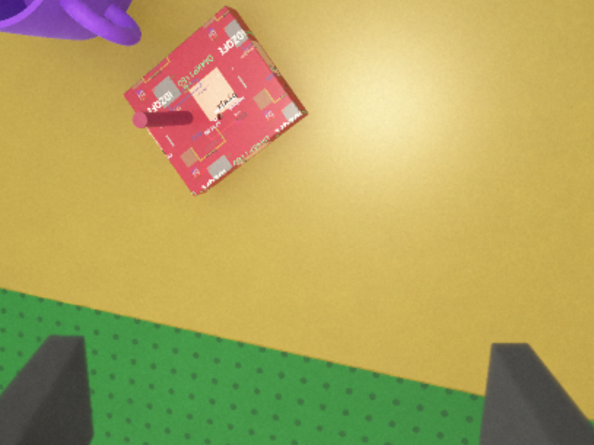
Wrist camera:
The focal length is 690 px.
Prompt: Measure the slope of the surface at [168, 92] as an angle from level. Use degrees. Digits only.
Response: 0

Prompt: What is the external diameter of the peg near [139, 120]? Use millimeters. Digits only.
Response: 9

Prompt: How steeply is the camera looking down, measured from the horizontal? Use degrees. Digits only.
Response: 74

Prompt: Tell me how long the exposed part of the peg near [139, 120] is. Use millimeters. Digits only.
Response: 64

